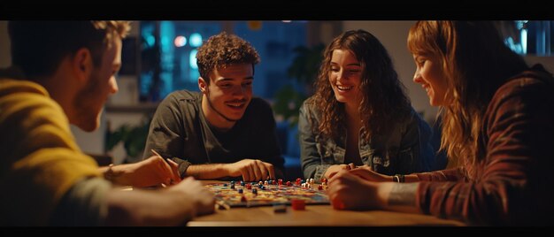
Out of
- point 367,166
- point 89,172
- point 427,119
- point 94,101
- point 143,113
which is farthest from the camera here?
point 143,113

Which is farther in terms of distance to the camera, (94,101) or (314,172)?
(314,172)

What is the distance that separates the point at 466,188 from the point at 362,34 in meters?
1.12

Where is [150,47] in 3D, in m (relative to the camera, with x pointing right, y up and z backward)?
(-1.25, 0.70, -5.66)

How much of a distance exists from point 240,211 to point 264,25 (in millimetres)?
4600

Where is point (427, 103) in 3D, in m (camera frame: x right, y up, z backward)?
(0.77, 0.07, -2.93)

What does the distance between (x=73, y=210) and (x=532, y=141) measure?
3.96 ft

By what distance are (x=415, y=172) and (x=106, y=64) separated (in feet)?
4.60

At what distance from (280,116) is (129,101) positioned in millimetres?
1538

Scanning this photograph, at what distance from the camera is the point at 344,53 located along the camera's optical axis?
8.11ft

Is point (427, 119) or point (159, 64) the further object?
point (159, 64)

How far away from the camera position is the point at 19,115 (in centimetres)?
146

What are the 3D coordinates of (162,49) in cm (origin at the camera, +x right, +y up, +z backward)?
(-114, 68, -571)

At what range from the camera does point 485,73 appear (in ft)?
5.70

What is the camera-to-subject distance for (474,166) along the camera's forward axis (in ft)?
5.85

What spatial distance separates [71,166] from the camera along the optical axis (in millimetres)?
1415

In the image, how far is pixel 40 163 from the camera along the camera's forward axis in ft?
4.63

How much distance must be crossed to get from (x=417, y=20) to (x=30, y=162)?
4.18ft

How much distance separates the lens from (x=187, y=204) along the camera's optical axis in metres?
1.54

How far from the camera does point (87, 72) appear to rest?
165cm

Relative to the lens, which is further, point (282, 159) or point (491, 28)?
point (282, 159)

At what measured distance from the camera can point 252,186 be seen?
2148mm

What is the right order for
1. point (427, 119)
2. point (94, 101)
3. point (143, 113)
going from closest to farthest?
point (94, 101) < point (427, 119) < point (143, 113)
